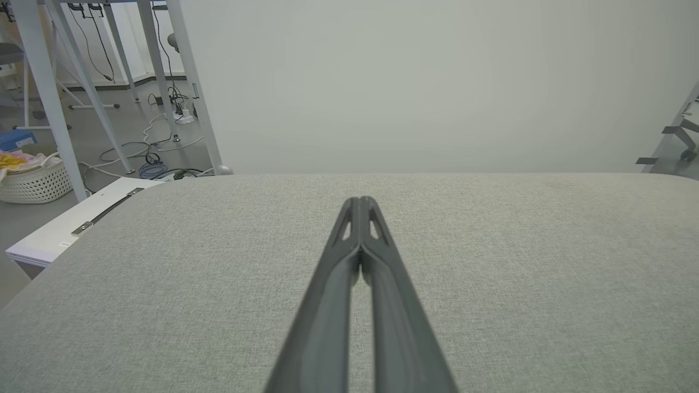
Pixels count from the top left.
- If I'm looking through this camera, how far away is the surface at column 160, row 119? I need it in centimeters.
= 178.7
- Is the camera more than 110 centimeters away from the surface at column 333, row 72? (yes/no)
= No.
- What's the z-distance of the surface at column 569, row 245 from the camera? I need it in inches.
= 11.6
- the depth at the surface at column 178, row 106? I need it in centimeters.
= 178.9
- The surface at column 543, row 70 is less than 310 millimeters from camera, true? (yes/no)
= No.
